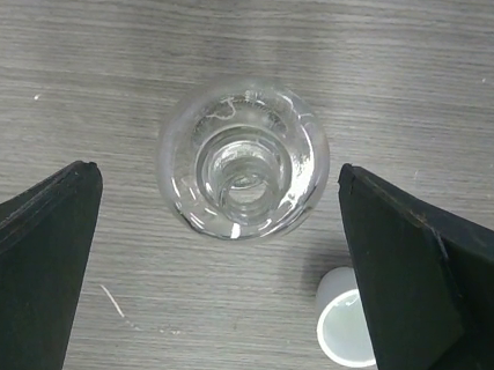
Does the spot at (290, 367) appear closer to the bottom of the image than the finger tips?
yes
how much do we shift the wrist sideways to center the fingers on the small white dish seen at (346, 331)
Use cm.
6.6 cm to the right
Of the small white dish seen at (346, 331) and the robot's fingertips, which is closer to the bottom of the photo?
the small white dish seen at (346, 331)
